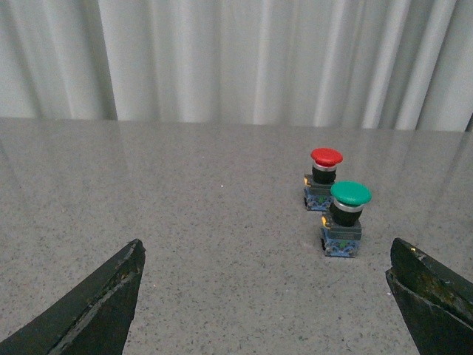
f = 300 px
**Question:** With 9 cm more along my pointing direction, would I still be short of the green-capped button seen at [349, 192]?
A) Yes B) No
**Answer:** A

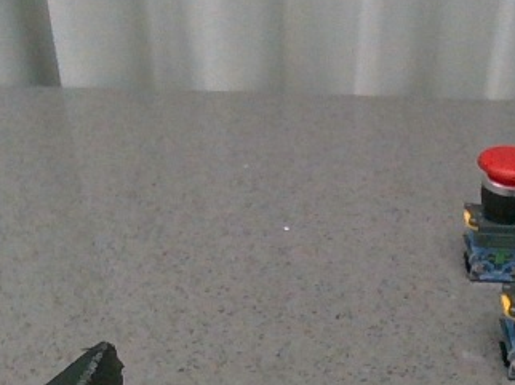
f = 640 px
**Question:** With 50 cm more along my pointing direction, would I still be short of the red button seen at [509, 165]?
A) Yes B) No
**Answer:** B

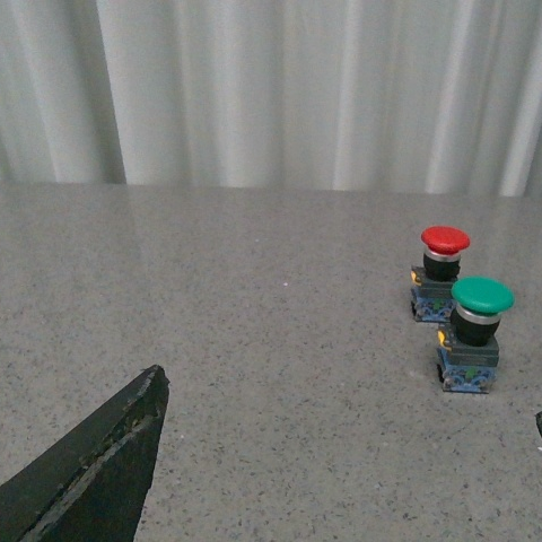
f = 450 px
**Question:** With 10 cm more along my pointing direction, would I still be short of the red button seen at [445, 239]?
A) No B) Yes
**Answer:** B

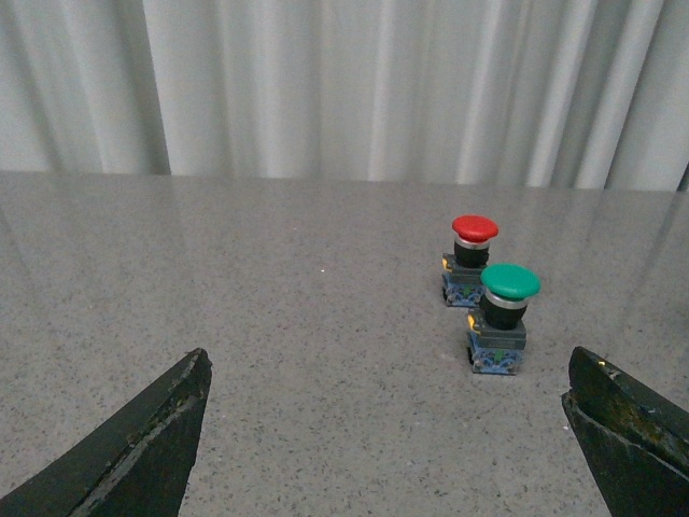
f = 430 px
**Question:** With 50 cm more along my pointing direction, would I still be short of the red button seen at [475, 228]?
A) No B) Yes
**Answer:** A

